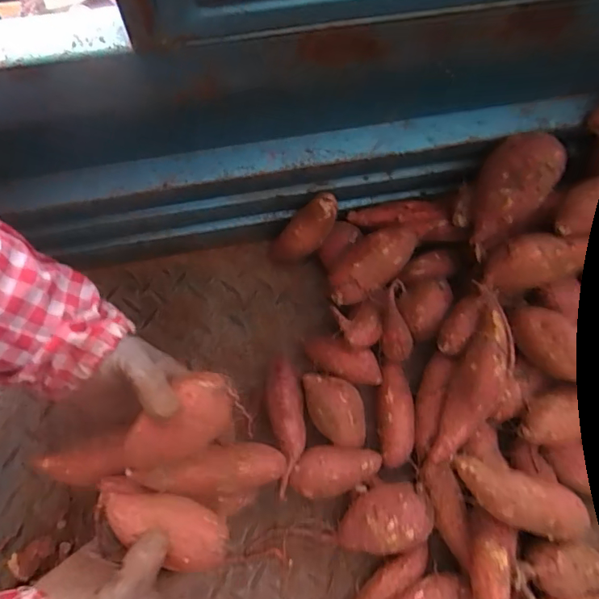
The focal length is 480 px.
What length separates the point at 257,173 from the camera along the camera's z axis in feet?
1.496

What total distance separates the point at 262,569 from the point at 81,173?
16.45 inches

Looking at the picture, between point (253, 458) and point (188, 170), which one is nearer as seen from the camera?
point (253, 458)

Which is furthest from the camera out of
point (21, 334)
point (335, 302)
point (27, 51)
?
point (335, 302)

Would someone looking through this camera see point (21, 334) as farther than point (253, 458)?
No

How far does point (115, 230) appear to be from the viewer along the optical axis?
50.9 centimetres

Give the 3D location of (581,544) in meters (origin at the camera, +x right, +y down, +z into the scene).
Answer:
(0.257, 0.224, 0.439)

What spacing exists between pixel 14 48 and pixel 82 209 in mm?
183

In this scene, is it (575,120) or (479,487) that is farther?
(575,120)

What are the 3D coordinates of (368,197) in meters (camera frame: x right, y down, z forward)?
(0.079, -0.117, 0.552)

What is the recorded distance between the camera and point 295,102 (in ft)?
1.187

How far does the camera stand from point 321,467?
1.494ft

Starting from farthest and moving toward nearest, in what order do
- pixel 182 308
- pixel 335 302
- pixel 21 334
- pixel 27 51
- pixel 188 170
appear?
pixel 182 308 → pixel 335 302 → pixel 188 170 → pixel 21 334 → pixel 27 51

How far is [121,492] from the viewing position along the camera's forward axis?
0.373 metres

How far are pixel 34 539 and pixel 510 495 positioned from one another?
45.1 cm

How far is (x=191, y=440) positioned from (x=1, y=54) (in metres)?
0.277

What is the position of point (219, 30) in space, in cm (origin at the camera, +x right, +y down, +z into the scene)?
(-4.9, -16.4, 29.3)

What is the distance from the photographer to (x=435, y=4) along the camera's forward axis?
1.015ft

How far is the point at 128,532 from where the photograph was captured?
34.2 centimetres

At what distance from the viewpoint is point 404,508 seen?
438 mm

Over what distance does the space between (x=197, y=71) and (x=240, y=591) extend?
18.14 inches

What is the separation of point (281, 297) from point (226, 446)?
0.218 m

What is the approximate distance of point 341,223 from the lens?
55.0 cm
